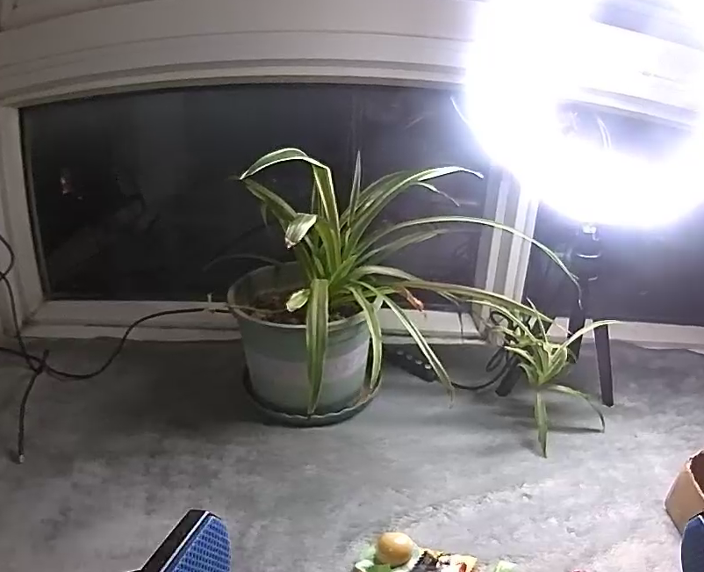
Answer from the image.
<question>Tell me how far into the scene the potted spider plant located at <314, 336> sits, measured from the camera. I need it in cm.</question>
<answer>42.1 cm</answer>
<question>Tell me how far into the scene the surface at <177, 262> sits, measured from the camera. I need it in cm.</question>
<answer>71.3 cm</answer>
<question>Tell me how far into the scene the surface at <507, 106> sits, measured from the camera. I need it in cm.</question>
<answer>43.2 cm</answer>
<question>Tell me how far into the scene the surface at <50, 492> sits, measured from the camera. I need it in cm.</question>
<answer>42.9 cm</answer>
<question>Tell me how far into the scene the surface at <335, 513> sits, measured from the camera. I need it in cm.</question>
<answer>42.5 cm</answer>
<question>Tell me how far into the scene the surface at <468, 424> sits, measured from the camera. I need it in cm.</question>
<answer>53.0 cm</answer>
